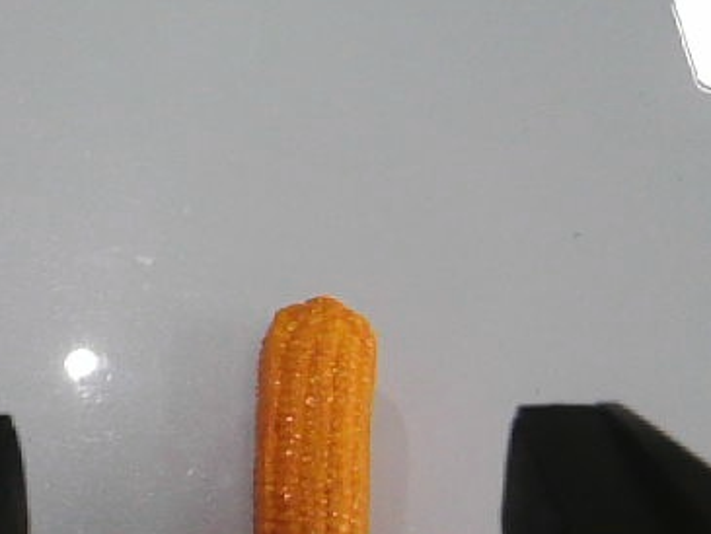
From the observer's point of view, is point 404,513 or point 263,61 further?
point 263,61

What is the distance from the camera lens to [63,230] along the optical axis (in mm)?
450

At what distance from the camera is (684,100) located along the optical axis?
0.513m

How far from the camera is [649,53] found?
1.750 feet

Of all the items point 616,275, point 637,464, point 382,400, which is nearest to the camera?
point 637,464

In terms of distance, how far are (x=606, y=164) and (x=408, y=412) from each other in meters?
0.171

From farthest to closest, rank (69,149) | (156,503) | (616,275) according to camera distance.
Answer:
(69,149) > (616,275) > (156,503)

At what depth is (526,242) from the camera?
0.457m

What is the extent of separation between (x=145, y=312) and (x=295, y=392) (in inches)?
4.08

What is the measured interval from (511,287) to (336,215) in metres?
0.088

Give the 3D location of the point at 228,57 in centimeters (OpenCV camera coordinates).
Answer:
(-7.0, -11.7, 52.5)

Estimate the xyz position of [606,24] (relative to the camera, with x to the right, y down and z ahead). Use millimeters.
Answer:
(138, -134, 547)

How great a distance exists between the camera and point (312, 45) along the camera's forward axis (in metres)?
0.532

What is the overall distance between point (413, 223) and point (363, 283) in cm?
4.3

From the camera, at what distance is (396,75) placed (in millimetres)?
520

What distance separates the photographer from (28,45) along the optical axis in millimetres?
527

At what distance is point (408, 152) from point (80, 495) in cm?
22.9

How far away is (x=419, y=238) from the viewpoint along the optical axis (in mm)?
456

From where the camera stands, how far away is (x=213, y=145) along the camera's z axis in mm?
487

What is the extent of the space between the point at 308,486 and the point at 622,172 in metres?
0.239

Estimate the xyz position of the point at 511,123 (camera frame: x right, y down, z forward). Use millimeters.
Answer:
(79, -73, 501)

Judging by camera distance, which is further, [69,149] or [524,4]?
[524,4]

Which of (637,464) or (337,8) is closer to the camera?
(637,464)
